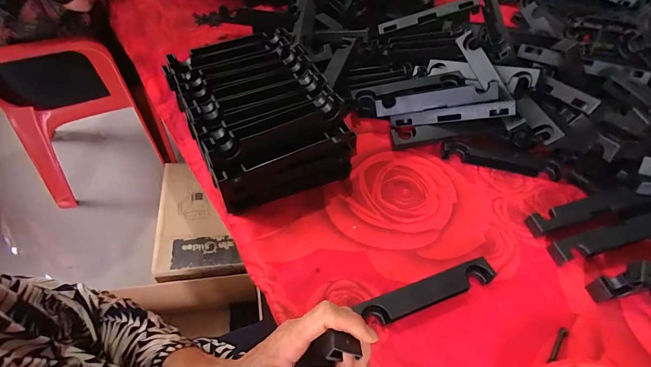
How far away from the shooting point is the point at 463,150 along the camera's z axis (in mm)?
593

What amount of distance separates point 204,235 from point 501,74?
702mm

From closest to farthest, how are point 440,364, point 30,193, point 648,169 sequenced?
point 440,364 → point 648,169 → point 30,193

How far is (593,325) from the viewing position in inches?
16.99

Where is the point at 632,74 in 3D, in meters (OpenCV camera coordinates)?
(0.501, -0.177, 0.566)

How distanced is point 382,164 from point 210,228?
46.4 centimetres

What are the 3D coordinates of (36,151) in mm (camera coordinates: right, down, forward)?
(-770, -85, 923)

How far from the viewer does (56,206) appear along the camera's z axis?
102.6 cm

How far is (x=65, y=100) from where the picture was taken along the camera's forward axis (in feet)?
2.766

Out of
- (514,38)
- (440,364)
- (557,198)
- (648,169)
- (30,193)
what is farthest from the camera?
(30,193)

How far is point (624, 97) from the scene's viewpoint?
52.9cm

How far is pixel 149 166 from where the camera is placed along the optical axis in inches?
47.25

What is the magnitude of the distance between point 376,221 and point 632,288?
333 mm

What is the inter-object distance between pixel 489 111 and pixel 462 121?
4.3cm

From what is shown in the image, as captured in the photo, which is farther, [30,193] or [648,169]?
[30,193]

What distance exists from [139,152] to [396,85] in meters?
0.964

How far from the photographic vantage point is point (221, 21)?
2.446 feet

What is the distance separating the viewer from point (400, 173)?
565 mm

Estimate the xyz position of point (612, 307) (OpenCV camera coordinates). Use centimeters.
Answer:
(37.4, 16.1, 45.2)

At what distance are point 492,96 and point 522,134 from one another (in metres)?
0.116

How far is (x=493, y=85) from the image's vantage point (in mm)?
562

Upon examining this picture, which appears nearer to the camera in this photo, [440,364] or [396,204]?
[440,364]

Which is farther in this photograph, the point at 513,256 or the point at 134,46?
the point at 134,46
